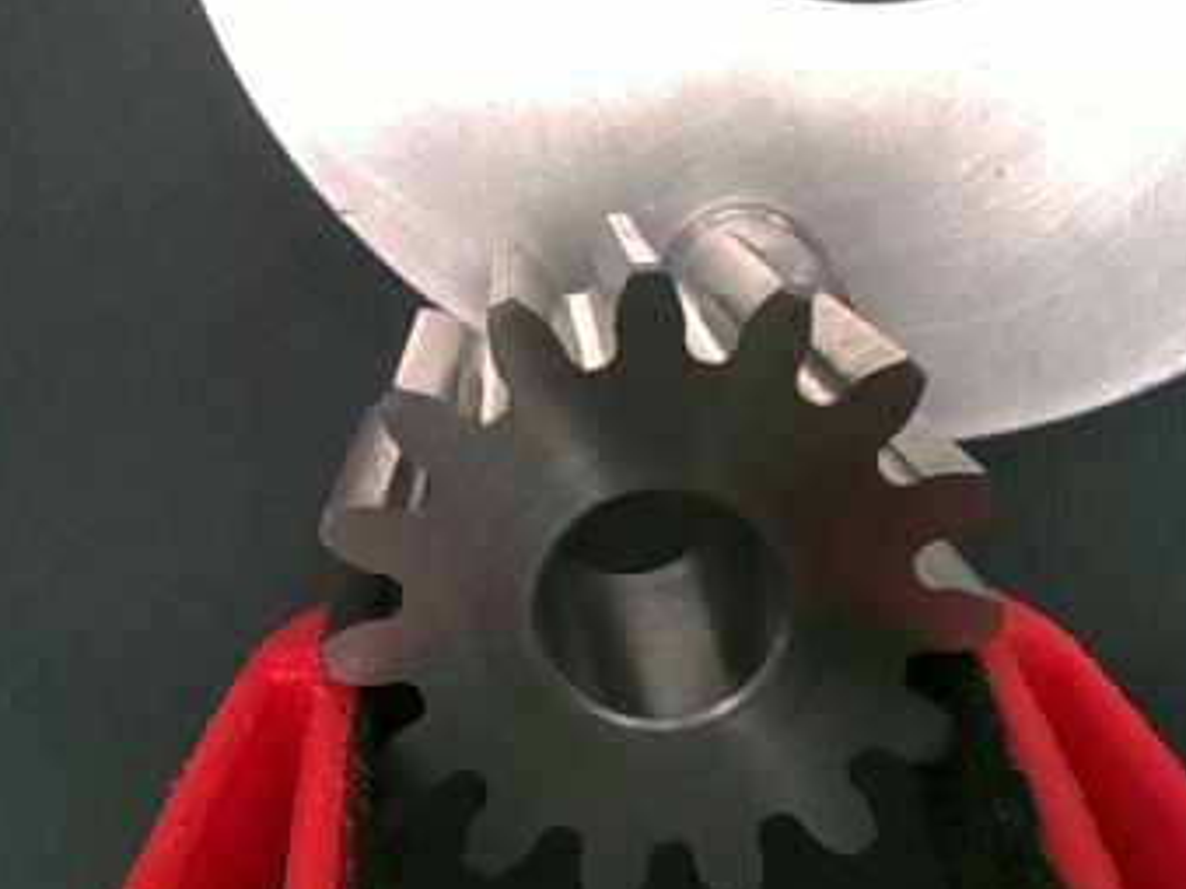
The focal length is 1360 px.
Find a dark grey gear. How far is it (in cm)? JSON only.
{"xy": [596, 607], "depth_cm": 9.3}
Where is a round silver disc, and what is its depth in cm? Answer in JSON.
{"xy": [1079, 169], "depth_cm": 12.7}
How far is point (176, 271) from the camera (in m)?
0.142
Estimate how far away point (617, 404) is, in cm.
7.7
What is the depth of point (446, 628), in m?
0.081
